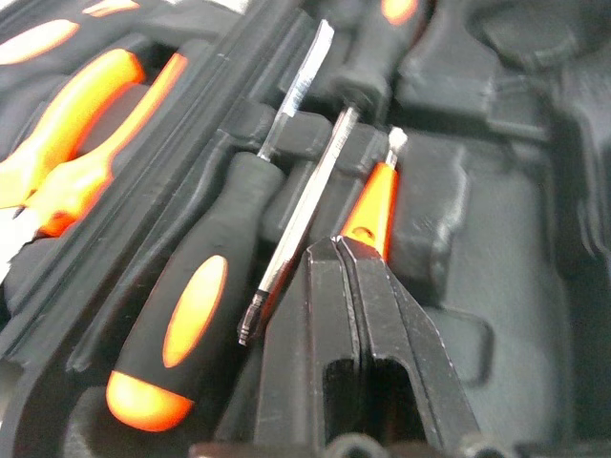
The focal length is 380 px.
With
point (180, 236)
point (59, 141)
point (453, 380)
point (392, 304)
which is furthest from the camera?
point (59, 141)

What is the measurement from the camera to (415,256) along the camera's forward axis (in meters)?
0.100

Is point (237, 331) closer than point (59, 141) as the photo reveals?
Yes

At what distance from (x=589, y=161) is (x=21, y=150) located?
0.614 ft

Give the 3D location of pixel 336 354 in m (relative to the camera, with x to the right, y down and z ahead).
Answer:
(0.005, 0.020, 0.060)

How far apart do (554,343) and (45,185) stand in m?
0.162

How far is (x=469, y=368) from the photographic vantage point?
95mm

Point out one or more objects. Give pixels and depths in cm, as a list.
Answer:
- tester pen (371, 205): 10.9 cm

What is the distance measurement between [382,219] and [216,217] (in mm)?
47

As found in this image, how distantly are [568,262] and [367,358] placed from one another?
0.079m

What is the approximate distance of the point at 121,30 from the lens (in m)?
0.176

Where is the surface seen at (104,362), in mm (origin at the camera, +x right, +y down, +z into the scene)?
(-51, 34, 95)

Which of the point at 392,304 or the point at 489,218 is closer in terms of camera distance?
the point at 392,304

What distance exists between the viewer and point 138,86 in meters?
0.164

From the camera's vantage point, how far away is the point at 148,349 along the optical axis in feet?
0.300

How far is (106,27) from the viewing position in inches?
6.92

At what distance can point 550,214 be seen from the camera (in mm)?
117

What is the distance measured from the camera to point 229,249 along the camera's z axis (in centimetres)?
10.5
